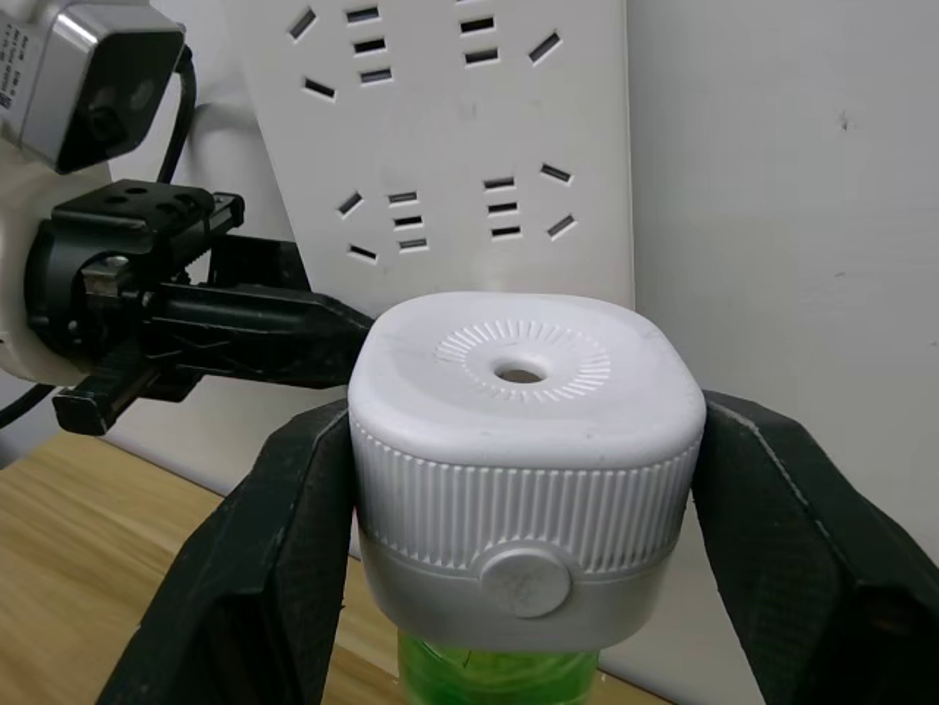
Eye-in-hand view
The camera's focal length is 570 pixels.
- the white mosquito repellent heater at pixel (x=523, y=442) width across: 50 mm
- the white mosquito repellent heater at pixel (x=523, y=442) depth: 76 mm
